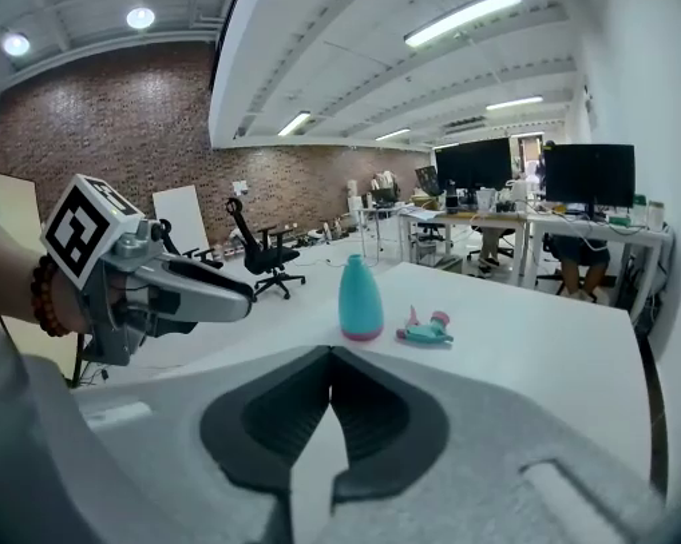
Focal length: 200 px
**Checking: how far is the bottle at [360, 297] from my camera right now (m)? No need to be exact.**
0.32 m.

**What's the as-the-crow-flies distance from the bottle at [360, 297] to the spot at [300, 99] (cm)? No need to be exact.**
399 cm.

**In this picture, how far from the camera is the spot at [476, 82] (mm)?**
2251 mm.

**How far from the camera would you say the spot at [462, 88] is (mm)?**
2506 mm.

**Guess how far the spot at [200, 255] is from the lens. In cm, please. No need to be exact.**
193 cm.

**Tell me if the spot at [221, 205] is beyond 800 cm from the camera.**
No.

